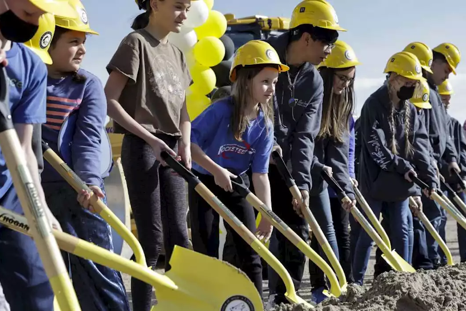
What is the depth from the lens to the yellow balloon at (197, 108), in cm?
739.8
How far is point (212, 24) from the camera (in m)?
7.648
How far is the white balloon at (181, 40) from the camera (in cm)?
728.5
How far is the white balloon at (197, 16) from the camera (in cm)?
707.0
